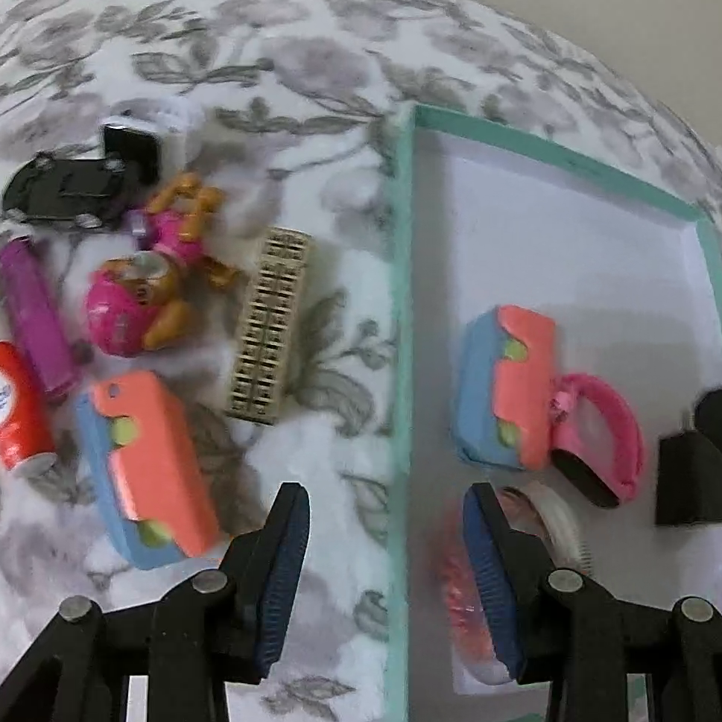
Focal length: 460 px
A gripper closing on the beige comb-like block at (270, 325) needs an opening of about 0.021 m.
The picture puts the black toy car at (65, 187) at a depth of 0.152 m.
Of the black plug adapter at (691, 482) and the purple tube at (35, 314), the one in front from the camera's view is the purple tube.
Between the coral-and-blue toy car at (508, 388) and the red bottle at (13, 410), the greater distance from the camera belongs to the coral-and-blue toy car.
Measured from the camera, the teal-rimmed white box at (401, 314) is 0.179 m away.
